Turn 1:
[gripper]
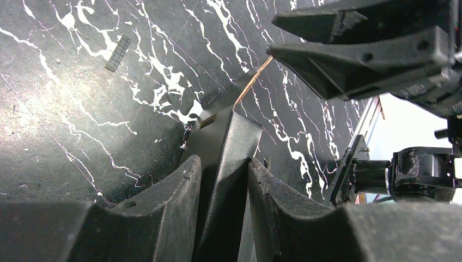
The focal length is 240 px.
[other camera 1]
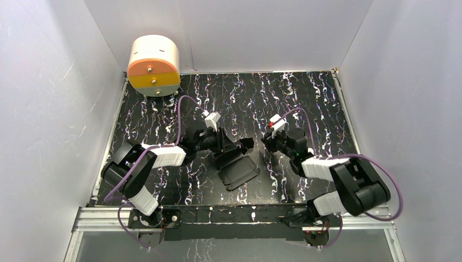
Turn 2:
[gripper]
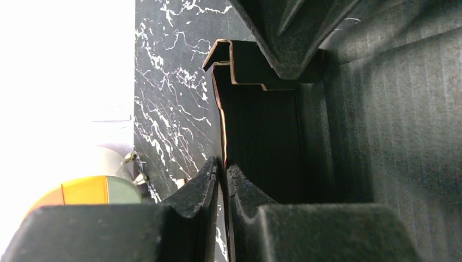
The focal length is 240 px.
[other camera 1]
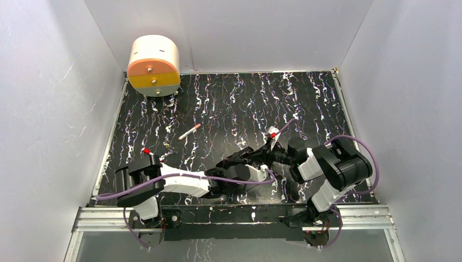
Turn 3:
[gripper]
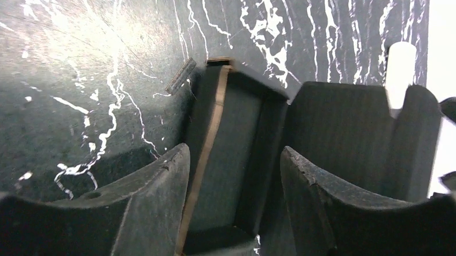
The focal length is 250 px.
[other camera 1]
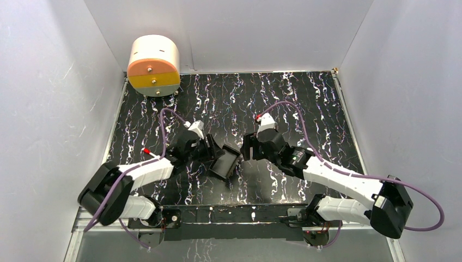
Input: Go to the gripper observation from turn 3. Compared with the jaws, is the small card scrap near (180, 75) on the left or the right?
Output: left
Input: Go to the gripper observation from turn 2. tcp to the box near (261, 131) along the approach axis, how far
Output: 2.0 cm
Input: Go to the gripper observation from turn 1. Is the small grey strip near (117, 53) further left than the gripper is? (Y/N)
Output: Y
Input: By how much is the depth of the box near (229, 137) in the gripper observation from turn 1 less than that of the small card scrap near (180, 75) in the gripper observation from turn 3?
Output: 3.8 cm
